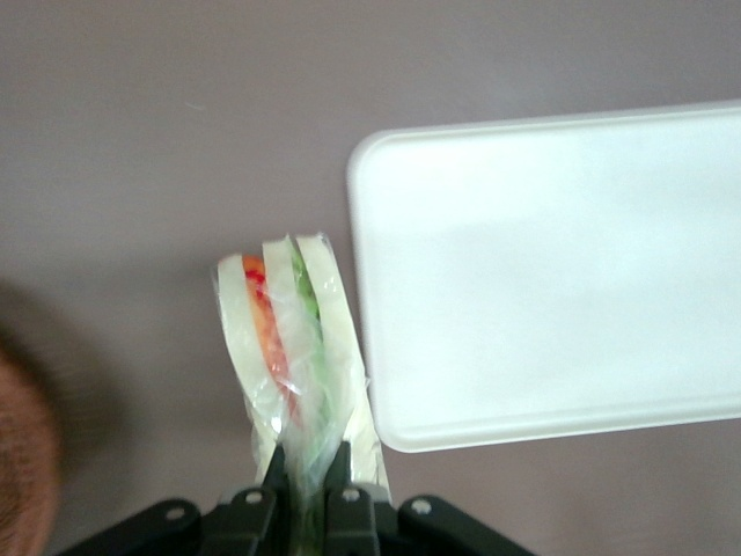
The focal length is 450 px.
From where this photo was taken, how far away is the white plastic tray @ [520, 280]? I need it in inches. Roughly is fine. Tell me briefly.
15 inches or so.
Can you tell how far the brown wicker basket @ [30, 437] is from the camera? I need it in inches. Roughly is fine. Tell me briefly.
13 inches.
